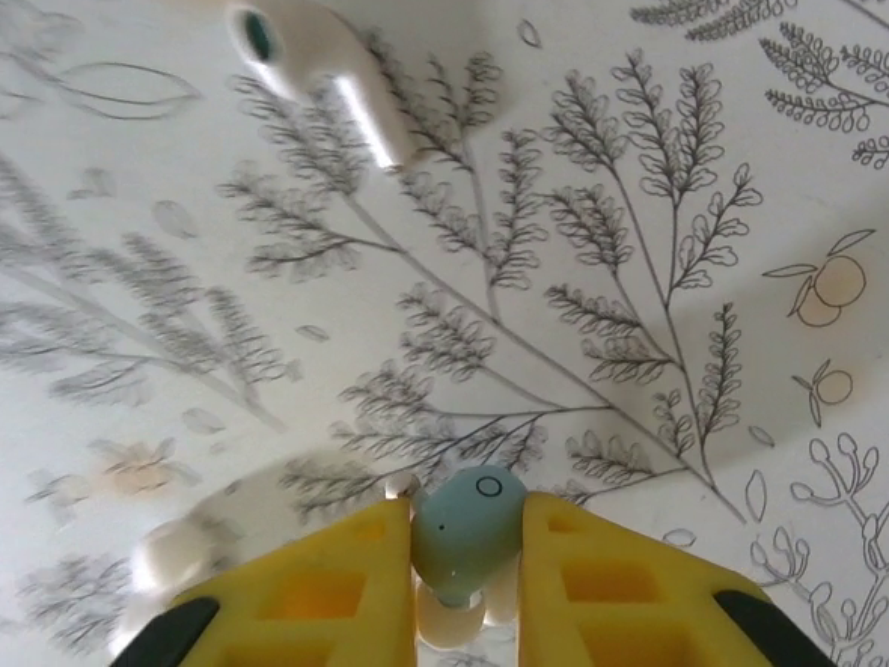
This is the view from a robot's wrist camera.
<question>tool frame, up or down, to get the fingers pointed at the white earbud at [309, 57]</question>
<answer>In the gripper frame, the vertical direction toward the white earbud at [309, 57] is up.</answer>
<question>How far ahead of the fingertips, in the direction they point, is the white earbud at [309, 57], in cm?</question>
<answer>Projected onto the approach axis, the distance from the fingertips to the white earbud at [309, 57] comes to 1.8 cm.</answer>
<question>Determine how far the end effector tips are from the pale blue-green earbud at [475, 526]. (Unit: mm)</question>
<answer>Straight-line range from the fingertips to the pale blue-green earbud at [475, 526]: 9 mm.</answer>
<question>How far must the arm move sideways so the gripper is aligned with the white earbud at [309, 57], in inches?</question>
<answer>Seen from the wrist camera, the white earbud at [309, 57] is offset from the fingertips by 0.8 in to the left.</answer>
